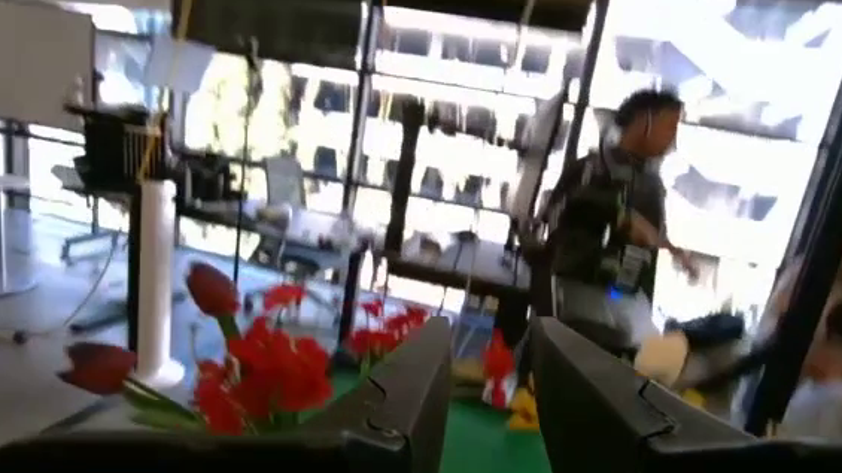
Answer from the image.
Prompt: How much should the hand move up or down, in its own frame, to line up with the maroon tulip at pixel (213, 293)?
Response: down by 3.8 inches

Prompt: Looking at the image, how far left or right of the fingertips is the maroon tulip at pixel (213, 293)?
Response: left by 7.5 inches

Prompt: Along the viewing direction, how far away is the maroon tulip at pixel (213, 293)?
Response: roughly 14.5 inches

